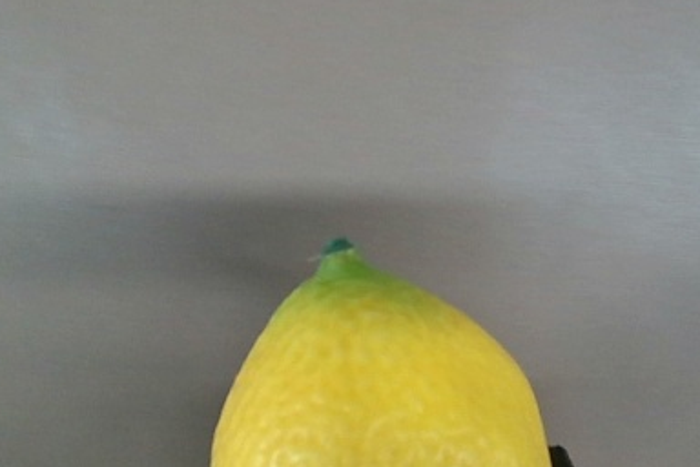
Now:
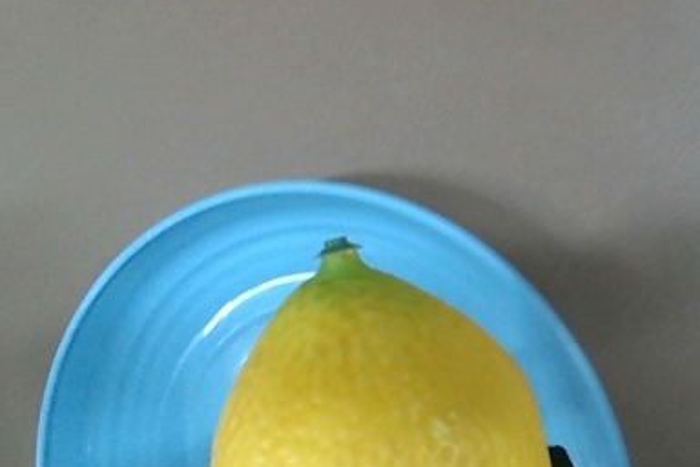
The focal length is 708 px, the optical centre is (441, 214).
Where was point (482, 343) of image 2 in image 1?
moved
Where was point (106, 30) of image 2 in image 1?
out of view
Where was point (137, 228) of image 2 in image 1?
out of view
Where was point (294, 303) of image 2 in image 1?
moved
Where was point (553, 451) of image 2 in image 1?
on the gripper
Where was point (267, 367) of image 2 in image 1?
moved
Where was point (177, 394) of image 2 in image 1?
out of view
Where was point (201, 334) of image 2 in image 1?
out of view
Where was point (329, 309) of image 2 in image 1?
moved
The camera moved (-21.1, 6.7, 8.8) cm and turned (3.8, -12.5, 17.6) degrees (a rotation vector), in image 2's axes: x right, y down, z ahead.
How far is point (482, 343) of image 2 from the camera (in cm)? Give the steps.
Match in image 1: it moved, so can't triangulate
Depth: about 12.7 cm
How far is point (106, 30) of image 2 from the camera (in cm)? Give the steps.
Match in image 1: out of view, so can't triangulate
Depth: about 25.7 cm
